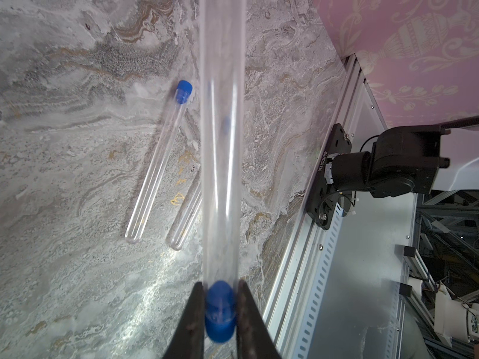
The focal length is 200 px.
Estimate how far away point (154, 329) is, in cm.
19.5
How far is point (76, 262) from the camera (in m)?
0.163
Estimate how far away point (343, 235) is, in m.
0.415
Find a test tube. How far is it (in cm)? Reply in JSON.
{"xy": [176, 109], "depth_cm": 22.0}
